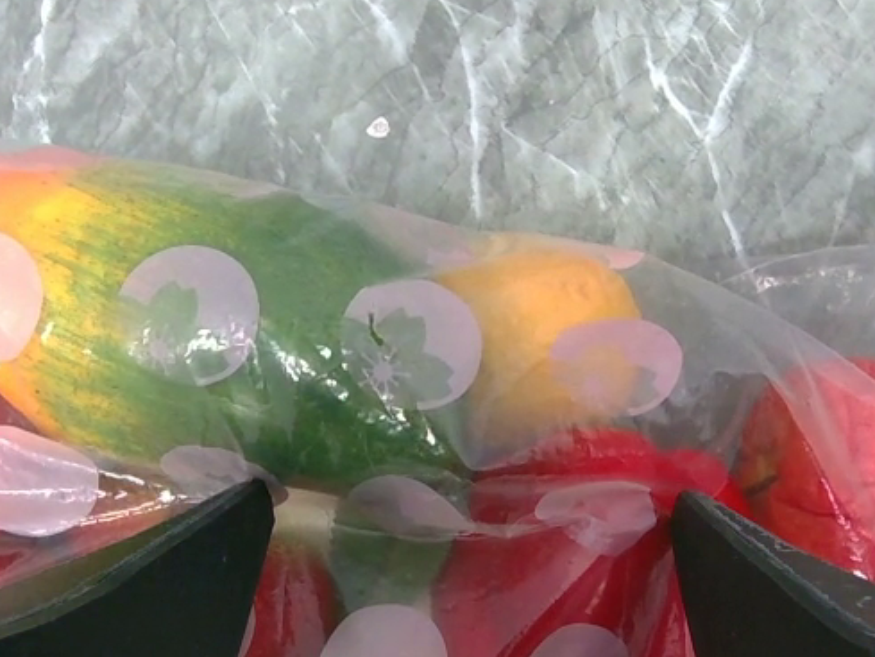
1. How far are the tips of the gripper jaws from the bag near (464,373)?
28 millimetres.
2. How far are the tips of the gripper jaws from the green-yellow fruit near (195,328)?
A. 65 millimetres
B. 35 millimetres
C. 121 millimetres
A
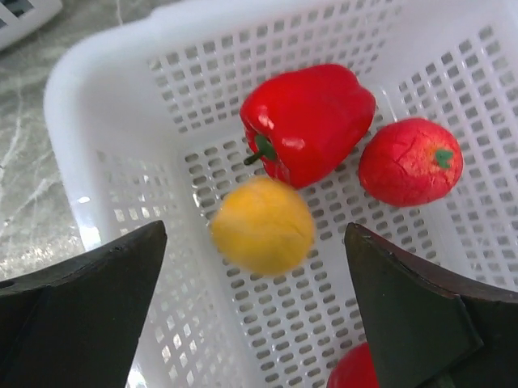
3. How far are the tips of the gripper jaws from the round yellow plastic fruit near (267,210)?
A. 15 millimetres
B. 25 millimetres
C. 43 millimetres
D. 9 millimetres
C
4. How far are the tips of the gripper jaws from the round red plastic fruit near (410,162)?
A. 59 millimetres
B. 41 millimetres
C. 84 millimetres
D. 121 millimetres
D
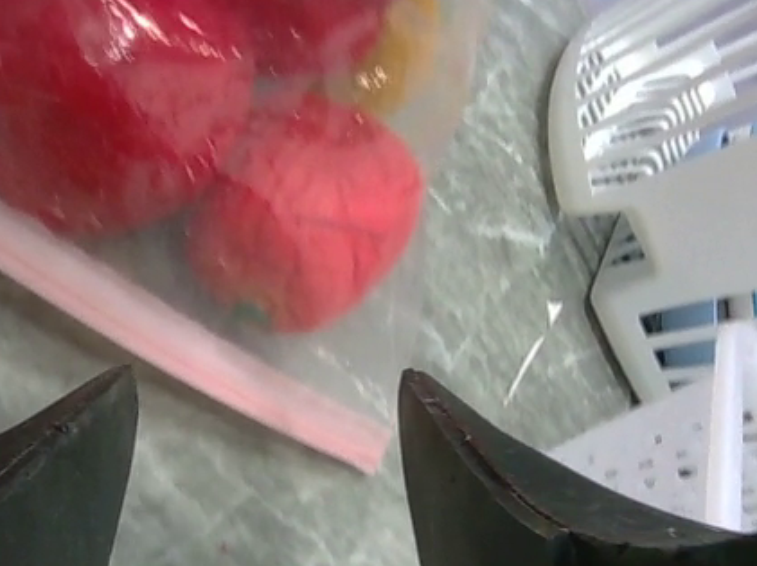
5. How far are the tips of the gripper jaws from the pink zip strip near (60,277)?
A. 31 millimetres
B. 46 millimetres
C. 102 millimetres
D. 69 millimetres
D
